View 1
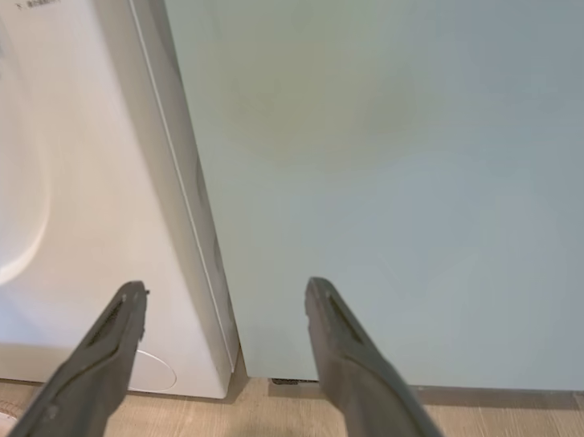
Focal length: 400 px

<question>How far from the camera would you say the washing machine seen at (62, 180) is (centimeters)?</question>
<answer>about 27.8 centimetres</answer>
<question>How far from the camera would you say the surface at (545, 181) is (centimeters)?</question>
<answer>about 28.4 centimetres</answer>
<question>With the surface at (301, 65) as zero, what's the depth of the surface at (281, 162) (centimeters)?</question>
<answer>about 4.0 centimetres</answer>
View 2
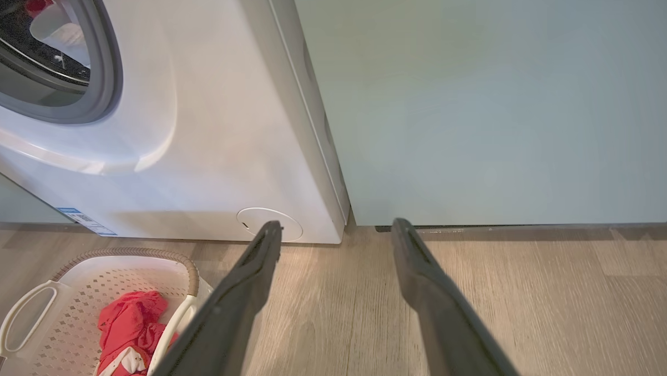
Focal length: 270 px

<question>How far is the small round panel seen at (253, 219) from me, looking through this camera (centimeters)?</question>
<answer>about 44.6 centimetres</answer>
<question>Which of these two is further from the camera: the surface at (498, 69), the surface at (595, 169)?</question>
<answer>the surface at (595, 169)</answer>
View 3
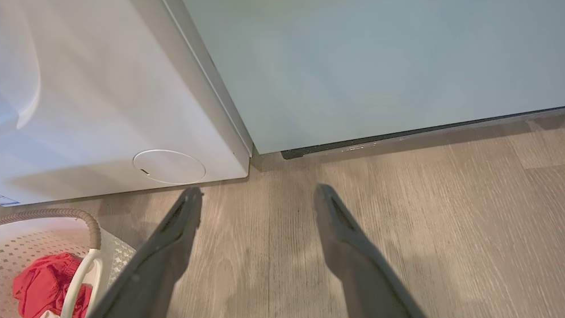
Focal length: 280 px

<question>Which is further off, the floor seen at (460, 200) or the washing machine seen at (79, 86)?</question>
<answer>the floor</answer>
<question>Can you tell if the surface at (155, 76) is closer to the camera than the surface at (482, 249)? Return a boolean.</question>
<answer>true</answer>
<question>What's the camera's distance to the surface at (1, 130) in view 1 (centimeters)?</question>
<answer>about 27.1 centimetres</answer>
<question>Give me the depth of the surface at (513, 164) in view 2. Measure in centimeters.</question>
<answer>about 28.4 centimetres</answer>
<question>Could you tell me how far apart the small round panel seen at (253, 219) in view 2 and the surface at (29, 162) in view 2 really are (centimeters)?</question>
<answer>about 36.9 centimetres</answer>
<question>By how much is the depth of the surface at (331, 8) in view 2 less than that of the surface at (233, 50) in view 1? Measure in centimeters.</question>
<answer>3.7 centimetres</answer>
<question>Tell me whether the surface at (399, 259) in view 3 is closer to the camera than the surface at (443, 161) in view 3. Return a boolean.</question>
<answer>true</answer>
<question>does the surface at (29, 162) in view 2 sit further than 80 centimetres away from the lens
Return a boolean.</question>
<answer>false</answer>
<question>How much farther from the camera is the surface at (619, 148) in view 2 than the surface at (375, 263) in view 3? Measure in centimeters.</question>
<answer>17.7 centimetres</answer>
